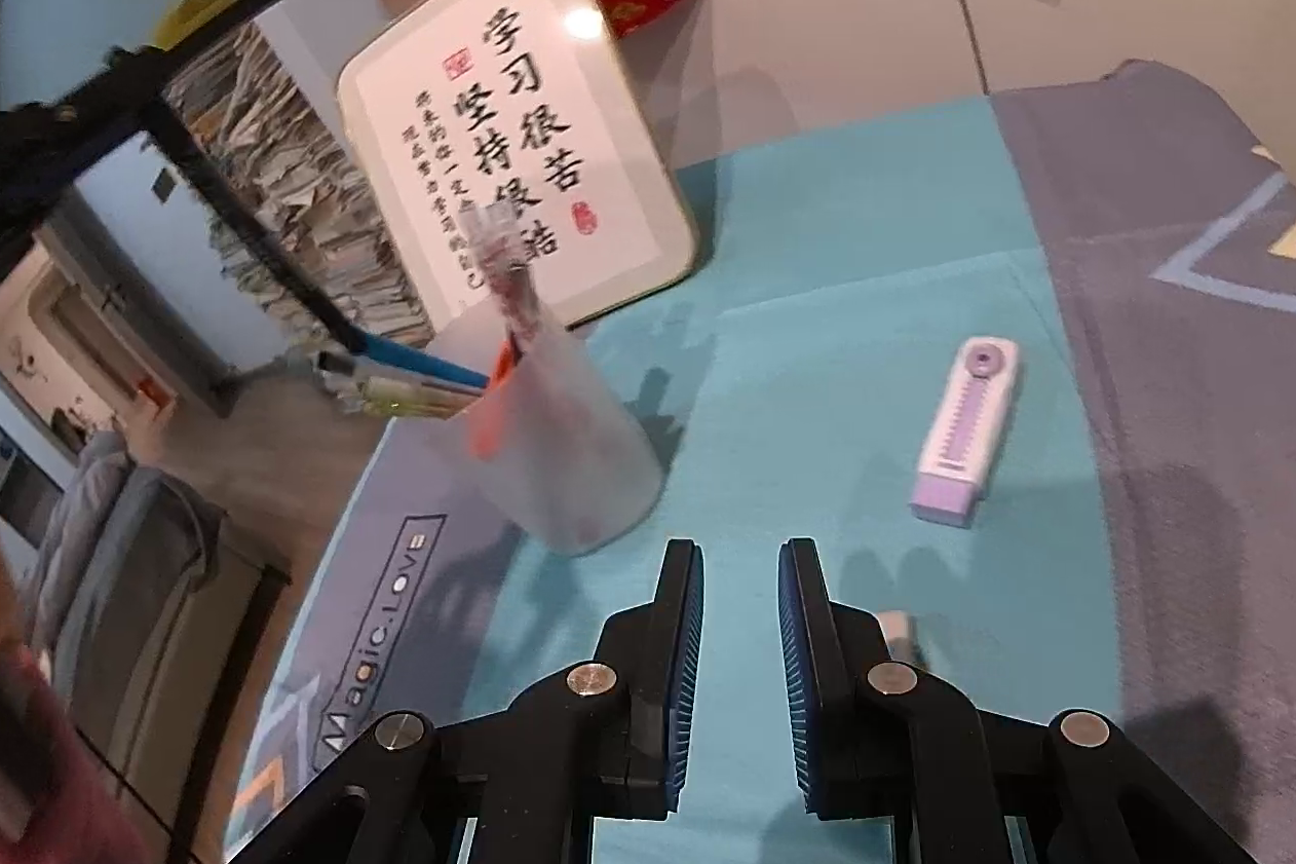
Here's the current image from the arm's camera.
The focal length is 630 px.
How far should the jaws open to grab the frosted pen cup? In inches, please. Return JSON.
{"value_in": 2.6}
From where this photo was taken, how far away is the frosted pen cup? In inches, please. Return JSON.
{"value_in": 8.9}
